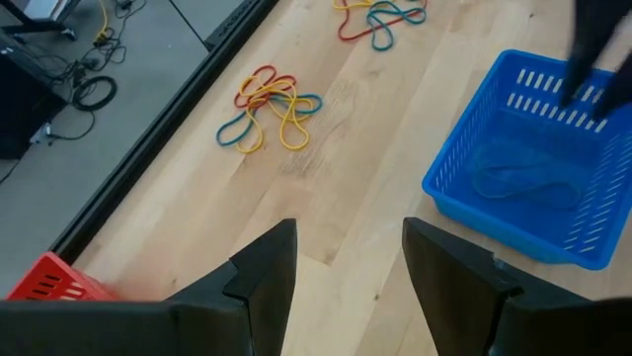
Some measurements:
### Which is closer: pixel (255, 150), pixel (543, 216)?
Pixel (543, 216).

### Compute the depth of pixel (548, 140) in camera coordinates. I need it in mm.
276 mm.

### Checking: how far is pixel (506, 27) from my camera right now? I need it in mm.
352 mm.

